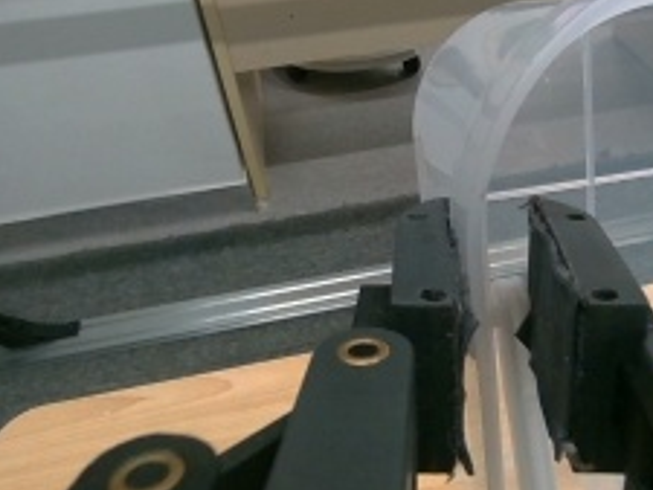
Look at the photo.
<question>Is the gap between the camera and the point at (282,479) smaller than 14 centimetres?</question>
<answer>yes</answer>
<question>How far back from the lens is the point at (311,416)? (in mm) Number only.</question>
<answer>64</answer>
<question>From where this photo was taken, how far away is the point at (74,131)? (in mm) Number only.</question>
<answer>1313</answer>
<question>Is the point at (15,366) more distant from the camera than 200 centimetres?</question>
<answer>no</answer>
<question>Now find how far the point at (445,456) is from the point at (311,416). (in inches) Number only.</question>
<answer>1.1</answer>
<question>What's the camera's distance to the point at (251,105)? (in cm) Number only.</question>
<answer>146.2</answer>
